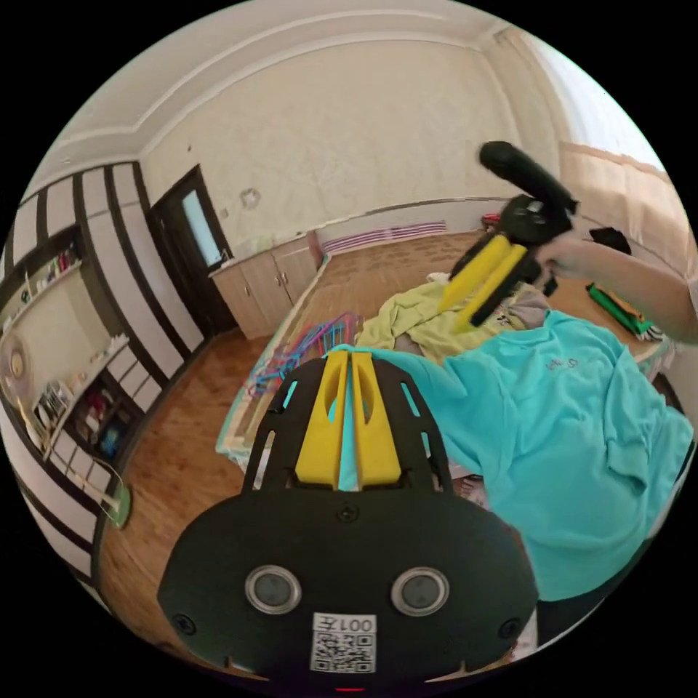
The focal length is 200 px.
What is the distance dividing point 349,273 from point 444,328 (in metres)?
1.013

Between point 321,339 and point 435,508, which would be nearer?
point 435,508

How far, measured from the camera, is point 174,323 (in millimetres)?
2104

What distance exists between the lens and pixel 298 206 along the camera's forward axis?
1.775 meters

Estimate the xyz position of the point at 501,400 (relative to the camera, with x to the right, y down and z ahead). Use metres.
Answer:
(0.245, 0.074, 0.276)

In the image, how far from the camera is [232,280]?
6.074 ft

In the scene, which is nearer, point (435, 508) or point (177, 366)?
point (435, 508)

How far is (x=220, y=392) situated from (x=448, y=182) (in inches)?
121.33

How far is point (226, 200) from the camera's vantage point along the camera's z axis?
167.5 cm

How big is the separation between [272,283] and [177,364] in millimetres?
1752

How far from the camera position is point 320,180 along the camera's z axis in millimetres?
1604

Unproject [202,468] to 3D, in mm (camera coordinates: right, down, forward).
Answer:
(-1043, 796, 1060)

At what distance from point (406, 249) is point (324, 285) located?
0.846 metres

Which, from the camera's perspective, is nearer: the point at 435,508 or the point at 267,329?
the point at 435,508

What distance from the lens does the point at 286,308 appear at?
2051 mm

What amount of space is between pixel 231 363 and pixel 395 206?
7.954 feet

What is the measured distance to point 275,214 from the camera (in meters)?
1.831

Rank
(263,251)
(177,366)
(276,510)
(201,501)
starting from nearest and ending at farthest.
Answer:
(276,510) → (201,501) → (263,251) → (177,366)

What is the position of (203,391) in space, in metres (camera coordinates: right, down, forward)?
(-1.552, 0.383, 1.779)

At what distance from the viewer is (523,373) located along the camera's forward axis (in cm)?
30.4

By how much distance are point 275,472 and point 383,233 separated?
226.5 cm

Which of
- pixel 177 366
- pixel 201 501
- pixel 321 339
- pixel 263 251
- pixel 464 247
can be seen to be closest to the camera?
pixel 321 339

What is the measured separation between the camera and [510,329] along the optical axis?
464mm
